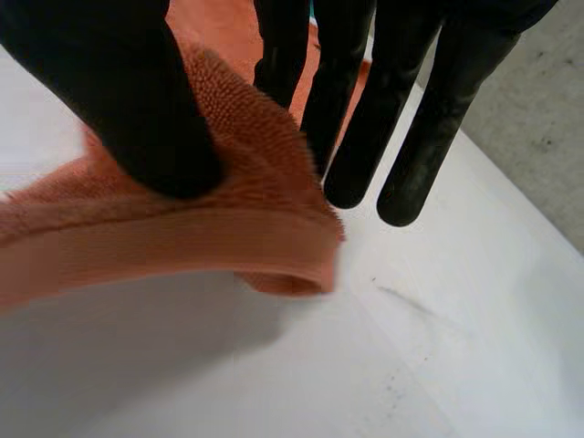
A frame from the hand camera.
Question: depth of the surface at column 495, row 363
In cm, please. Leave out the unit.
Answer: 22.5

Question: Straight-line distance, the surface at column 222, row 339 to the surface at column 55, row 155? In cm, please. Leave out the unit.
Answer: 10.4

Question: Is the separation between the surface at column 399, row 405 and the camera under 40 centimetres? Yes or no?
Answer: yes

Question: I'd like the distance from the camera to the surface at column 562, row 88. In cm, please. Leave out the unit.
Answer: 54.0

Question: Kindly provide the distance between the surface at column 133, row 377 and the surface at column 562, row 88. In cm, please. Leave out the unit.
Answer: 67.7

Question: How much depth separates the surface at column 133, row 377 from the surface at column 55, row 155? In cm, please. Leave out the unit.
Answer: 4.0

